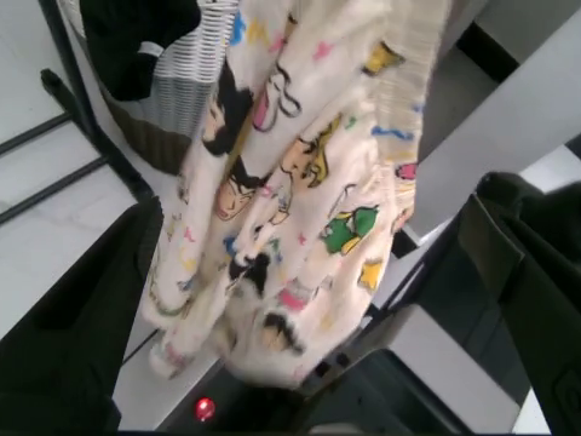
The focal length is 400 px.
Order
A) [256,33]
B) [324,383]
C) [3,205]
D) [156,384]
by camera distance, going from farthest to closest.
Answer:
[3,205]
[156,384]
[324,383]
[256,33]

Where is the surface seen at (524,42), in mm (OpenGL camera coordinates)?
(717, 536, -1211)

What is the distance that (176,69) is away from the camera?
60.6 centimetres

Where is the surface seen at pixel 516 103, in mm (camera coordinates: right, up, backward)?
(318, 161, -558)

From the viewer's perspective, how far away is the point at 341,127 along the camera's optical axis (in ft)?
0.55

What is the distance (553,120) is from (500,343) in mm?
337

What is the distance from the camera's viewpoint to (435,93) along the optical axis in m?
1.24

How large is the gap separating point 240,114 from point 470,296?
11.80 inches

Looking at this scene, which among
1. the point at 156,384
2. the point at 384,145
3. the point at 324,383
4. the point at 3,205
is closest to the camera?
the point at 384,145

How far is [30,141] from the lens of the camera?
85.6 cm

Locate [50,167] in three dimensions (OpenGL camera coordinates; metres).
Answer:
(-0.528, 0.110, -0.845)

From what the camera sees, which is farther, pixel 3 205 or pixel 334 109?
pixel 3 205

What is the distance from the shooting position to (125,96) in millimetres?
540

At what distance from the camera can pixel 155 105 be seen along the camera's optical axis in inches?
27.23

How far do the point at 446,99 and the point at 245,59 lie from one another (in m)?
1.25

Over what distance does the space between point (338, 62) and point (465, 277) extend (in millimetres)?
295

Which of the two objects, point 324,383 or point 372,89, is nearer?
point 372,89

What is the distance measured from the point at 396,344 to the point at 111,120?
0.83 m

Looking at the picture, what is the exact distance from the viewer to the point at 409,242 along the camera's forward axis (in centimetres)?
92.0

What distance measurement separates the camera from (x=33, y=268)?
758 mm

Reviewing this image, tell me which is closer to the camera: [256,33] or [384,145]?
[256,33]

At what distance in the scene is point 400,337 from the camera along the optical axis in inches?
13.02
